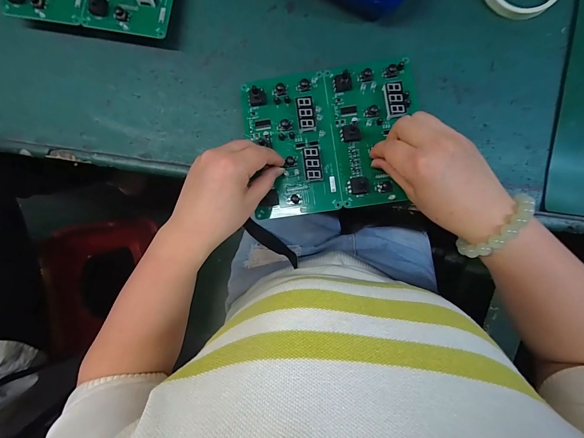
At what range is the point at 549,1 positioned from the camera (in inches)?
13.06

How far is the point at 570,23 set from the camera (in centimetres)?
34.0

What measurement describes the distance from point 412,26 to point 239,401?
1.352ft

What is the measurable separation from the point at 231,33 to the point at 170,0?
0.076 m

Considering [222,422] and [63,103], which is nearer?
[222,422]

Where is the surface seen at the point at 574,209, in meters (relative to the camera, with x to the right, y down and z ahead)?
(0.339, -0.012, 0.353)

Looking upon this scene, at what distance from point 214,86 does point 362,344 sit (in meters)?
0.335

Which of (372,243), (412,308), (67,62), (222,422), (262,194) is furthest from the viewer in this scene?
(372,243)

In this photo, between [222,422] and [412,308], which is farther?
[412,308]

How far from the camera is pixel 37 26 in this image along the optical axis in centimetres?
36.5

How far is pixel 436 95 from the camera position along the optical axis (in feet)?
1.150

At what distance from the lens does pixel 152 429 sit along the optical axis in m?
0.169

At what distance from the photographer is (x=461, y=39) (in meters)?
0.349

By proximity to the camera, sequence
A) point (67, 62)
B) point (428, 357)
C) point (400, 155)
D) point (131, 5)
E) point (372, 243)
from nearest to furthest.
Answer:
point (428, 357), point (400, 155), point (131, 5), point (67, 62), point (372, 243)

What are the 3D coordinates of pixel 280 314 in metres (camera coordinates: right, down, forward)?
(-0.008, 0.072, 0.224)

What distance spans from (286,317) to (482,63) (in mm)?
369

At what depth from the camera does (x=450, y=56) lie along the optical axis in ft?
1.149

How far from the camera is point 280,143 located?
1.138 ft

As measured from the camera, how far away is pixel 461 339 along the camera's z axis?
21.6cm

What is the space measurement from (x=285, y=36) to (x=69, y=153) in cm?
31.0

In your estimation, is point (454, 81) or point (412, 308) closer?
point (412, 308)

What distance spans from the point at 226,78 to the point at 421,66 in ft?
0.774

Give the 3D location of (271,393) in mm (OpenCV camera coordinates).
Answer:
(-12, 107, 180)
